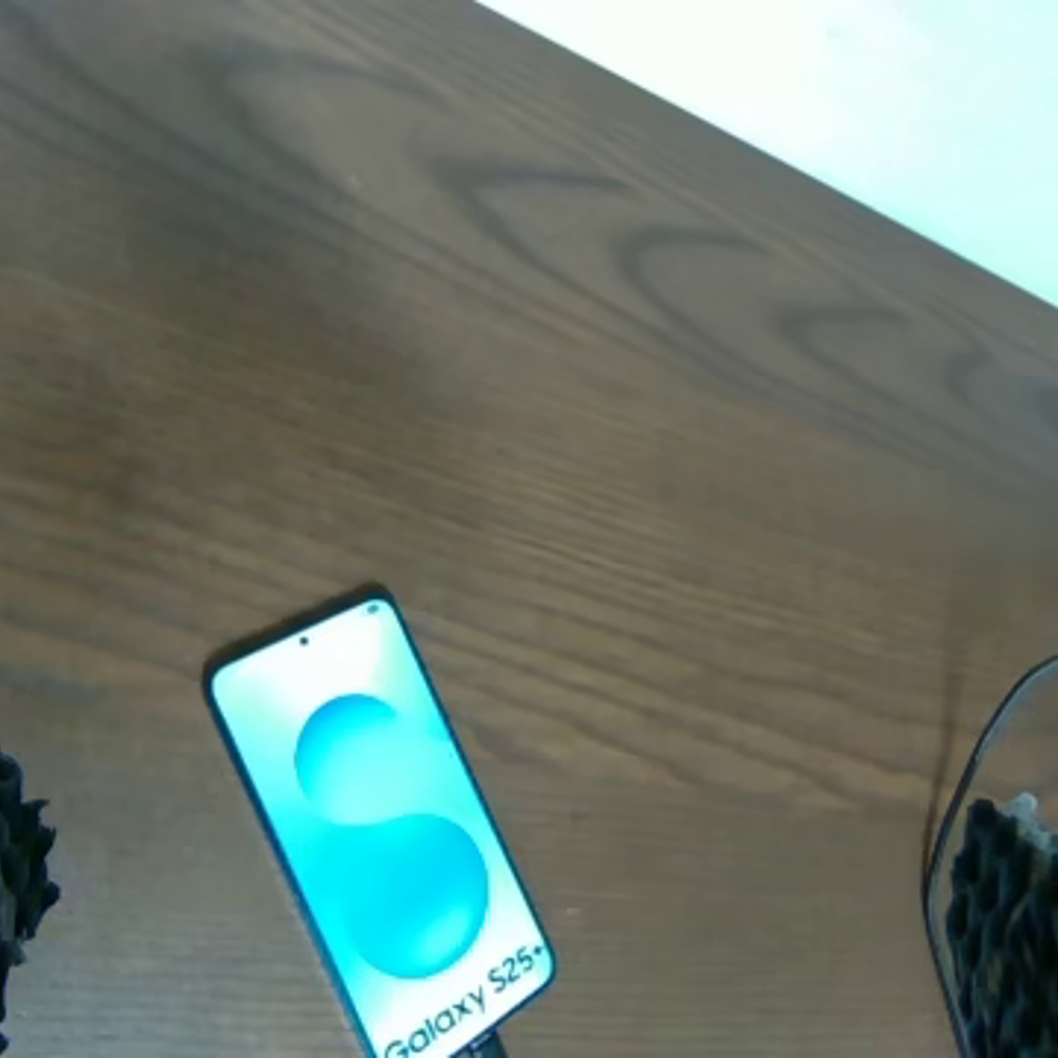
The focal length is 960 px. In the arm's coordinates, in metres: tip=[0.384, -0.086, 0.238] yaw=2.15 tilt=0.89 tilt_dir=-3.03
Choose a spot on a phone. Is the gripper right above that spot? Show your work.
Phone: pixel (315, 689)
Going straight down, the gripper lands at: (116, 844)
Offset right in the picture ≈ 0.058 m
Offset up in the picture ≈ 0.052 m
Picture right, in the arm's axes = (cos(yaw), sin(yaw)) = (cos(2.15), sin(2.15)) = (-0.547, 0.837)
Picture up, in the arm's axes = (-sin(yaw), cos(yaw)) = (-0.837, -0.547)
Move = offset right × picture right + offset up × picture up = 0.058 × (-0.547, 0.837) + 0.052 × (-0.837, -0.547) = (-0.075, 0.020) m
Goal = tip + move = (0.384, -0.086) + (-0.075, 0.020) = (0.309, -0.066) m
Length of the move = √((-0.075)² + 0.020²) = 0.078 m
Lined up (within 0.02 m)? 0.078 ≥ 0.02, so no
